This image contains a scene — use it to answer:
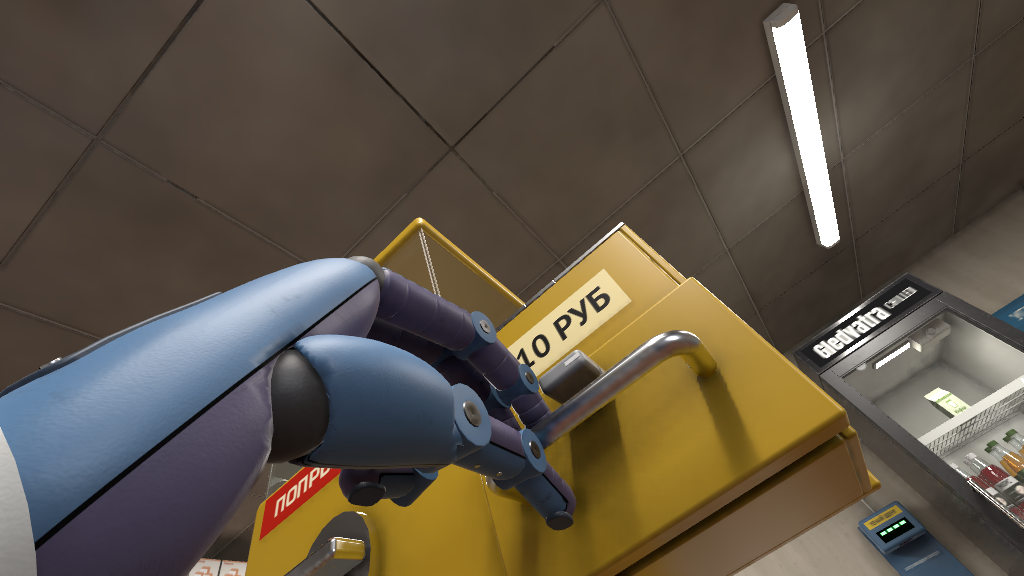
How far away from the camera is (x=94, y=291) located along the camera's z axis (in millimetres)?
1133

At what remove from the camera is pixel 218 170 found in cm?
105.2

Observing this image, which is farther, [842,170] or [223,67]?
[842,170]

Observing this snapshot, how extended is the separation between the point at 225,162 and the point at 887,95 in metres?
2.308

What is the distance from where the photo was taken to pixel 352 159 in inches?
44.62

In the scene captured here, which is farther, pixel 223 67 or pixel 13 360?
pixel 13 360

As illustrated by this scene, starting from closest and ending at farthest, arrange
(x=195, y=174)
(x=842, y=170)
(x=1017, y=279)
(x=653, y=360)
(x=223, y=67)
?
(x=653, y=360)
(x=223, y=67)
(x=195, y=174)
(x=842, y=170)
(x=1017, y=279)

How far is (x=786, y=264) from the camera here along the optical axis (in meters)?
2.019

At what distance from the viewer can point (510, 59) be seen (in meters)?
1.105

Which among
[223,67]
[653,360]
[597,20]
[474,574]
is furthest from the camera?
[597,20]

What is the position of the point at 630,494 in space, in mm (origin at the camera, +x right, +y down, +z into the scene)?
(48, 84, 164)

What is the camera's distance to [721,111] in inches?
55.04

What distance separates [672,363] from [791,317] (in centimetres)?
264.2

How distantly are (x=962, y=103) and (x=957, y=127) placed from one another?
0.125m

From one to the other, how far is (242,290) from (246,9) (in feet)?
3.730

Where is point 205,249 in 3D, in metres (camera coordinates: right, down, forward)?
(-0.875, -0.110, 1.156)

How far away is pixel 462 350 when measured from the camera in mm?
169

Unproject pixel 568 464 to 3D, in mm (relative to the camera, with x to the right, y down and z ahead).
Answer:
(26, 82, 188)

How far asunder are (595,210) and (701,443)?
1.387 m

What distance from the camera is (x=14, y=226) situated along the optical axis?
3.254 feet

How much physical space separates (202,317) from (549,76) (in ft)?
4.128

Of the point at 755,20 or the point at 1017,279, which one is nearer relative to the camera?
the point at 755,20

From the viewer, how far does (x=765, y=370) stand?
0.517 feet
